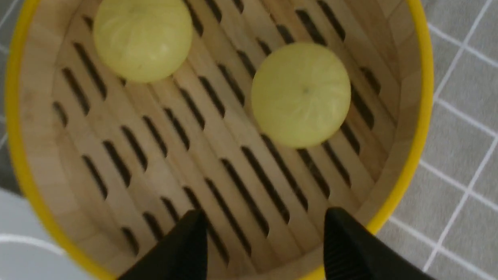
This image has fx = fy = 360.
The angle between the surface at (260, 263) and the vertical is 88°.
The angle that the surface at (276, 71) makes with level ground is 29°.
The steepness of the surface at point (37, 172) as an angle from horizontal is 66°.
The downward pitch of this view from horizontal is 83°.
